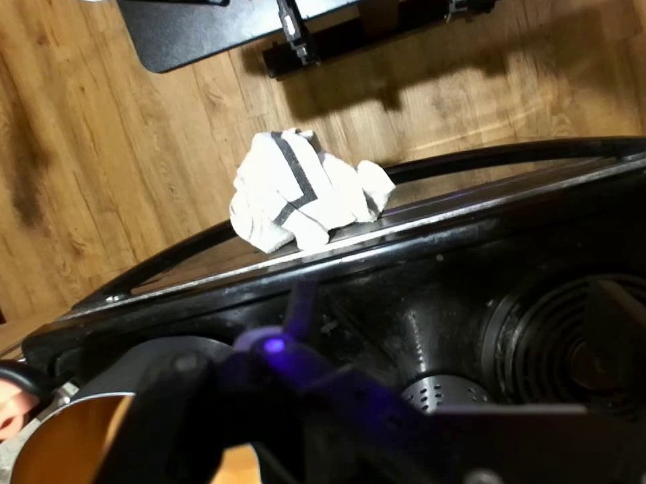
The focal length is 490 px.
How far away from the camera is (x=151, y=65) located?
0.625 meters

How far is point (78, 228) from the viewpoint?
5.242ft

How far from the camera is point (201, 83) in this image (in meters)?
1.448

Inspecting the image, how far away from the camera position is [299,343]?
120 mm

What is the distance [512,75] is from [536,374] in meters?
1.068

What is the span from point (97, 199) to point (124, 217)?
0.308 feet

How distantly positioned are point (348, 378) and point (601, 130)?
1508mm

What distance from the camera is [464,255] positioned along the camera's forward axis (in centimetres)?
48.5

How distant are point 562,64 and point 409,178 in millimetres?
1028

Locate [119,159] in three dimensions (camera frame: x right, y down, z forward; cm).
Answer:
(-61.0, -24.9, 153.8)

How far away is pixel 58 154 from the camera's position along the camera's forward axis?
1.553 meters

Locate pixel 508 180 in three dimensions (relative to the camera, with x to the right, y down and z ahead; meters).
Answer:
(0.205, -0.068, 0.534)

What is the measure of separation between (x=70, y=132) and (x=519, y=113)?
131.2cm

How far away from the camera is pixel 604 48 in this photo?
4.210 feet

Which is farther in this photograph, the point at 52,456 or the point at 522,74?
the point at 522,74

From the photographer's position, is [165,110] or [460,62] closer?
[460,62]

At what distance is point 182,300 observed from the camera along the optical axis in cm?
52.4

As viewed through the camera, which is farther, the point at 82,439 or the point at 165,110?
the point at 165,110

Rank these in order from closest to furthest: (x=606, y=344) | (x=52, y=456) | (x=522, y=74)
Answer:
(x=606, y=344)
(x=52, y=456)
(x=522, y=74)

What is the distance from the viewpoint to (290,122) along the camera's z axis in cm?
144.9

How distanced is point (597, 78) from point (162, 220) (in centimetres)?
132.9

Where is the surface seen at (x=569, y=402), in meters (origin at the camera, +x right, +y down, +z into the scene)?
(0.258, 0.169, 0.500)

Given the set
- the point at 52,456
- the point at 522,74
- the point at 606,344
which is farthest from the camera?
the point at 522,74
